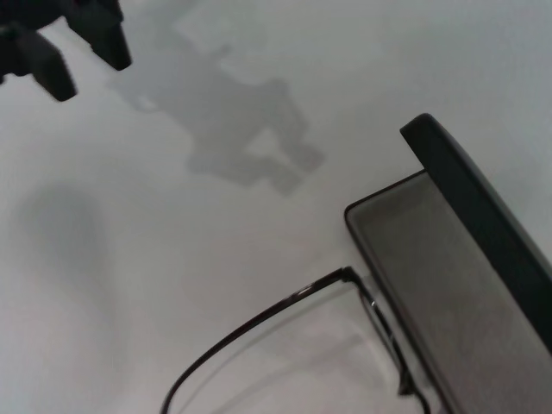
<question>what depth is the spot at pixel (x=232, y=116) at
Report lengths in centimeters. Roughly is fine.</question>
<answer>35 centimeters</answer>
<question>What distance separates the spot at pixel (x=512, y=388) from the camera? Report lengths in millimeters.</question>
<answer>256 millimeters</answer>
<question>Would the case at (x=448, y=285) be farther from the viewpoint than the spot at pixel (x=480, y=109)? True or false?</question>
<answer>False</answer>
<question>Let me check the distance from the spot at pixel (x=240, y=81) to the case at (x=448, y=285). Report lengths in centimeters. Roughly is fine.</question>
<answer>20 centimeters</answer>
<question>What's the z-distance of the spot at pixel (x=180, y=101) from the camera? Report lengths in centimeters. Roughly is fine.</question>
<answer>37 centimeters</answer>
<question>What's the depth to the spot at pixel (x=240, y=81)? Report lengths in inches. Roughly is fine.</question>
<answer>14 inches</answer>
